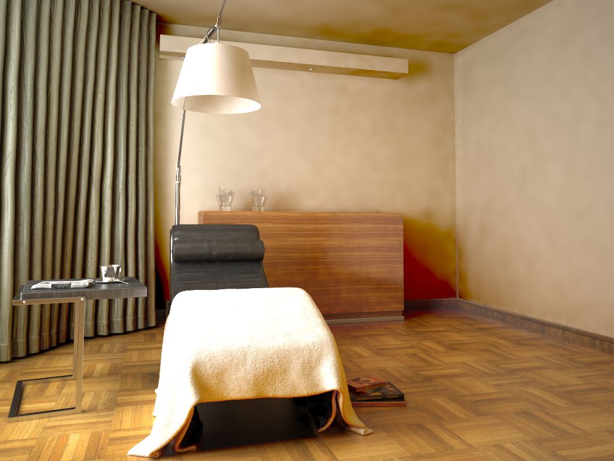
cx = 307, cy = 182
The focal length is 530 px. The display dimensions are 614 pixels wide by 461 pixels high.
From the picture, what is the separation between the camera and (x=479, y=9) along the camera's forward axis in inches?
163

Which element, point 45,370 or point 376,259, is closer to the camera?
point 45,370

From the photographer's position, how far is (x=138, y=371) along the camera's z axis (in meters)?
2.90

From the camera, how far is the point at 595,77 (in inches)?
140

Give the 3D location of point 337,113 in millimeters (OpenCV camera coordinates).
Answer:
(283, -631, 4846)

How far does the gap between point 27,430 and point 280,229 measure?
7.72 ft

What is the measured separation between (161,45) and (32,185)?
1545mm

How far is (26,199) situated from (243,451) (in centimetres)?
212

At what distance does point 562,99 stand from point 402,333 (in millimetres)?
2064

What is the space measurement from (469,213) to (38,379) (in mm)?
3704

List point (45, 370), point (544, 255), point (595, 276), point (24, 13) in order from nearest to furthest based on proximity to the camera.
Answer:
1. point (45, 370)
2. point (24, 13)
3. point (595, 276)
4. point (544, 255)

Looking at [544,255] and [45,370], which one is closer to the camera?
[45,370]

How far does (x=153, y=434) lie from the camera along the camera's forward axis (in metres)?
1.87

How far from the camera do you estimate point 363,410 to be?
232 centimetres

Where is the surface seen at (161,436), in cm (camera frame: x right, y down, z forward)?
(-51, 88, 185)

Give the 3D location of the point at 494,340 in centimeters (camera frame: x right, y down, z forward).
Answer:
(132, 110, 372)

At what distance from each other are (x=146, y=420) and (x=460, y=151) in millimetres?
3821

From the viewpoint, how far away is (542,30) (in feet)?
13.3

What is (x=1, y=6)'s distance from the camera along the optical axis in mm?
3091

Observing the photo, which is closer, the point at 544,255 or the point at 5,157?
the point at 5,157

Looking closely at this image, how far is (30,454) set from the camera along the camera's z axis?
187 cm

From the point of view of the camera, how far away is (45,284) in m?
2.36

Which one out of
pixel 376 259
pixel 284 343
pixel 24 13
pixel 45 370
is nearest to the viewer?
pixel 284 343
